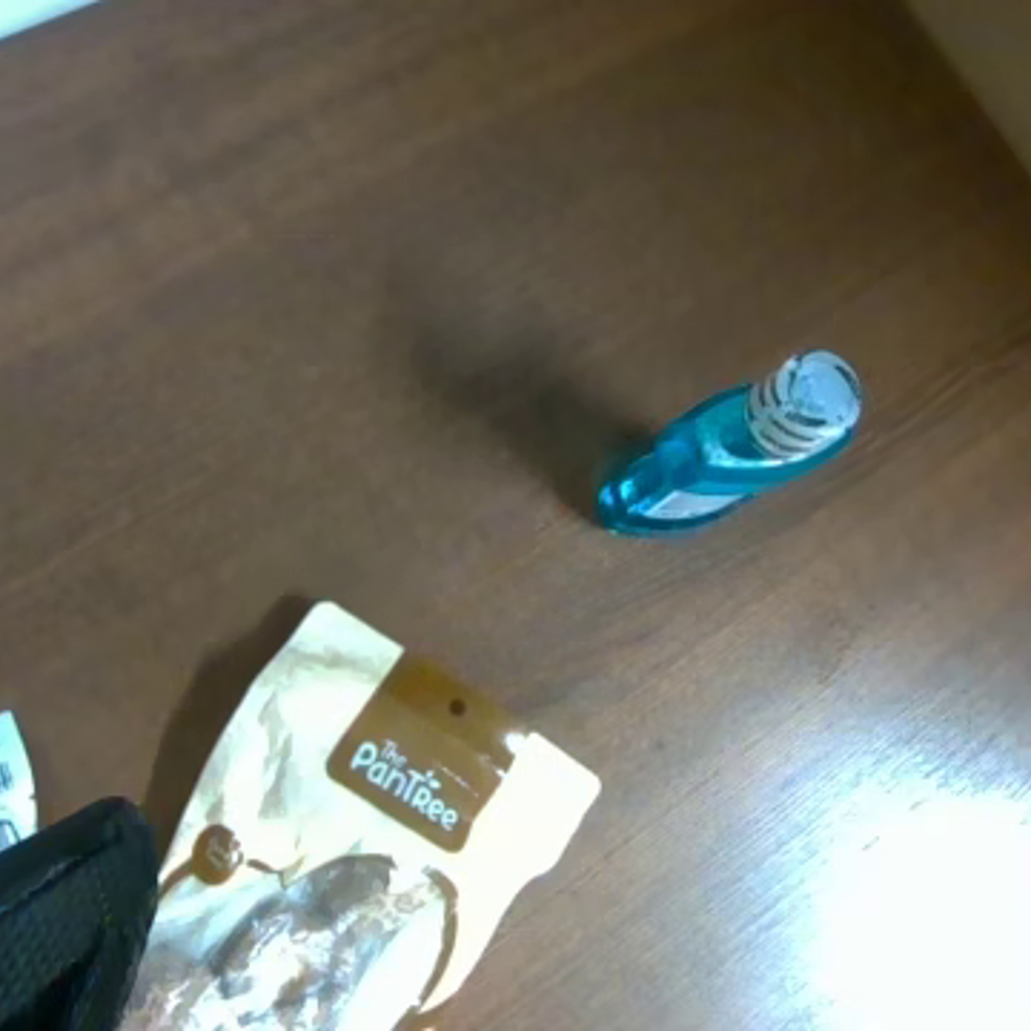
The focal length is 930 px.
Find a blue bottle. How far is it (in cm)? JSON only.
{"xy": [760, 433], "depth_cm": 33.3}
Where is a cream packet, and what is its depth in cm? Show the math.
Position in the image: (385, 806)
Opposite edges: (193, 794), (470, 967)
Size in the image = √((470 - 193)² + (967 - 794)²) = 327 px
Physical size ≈ 13.8 cm
Distance from the camera = focal length × physical size / size in the image = 930 × 13.8 / 327 = 39.2 cm
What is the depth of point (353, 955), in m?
0.381
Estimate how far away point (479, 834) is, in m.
0.400
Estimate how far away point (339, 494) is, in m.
0.444
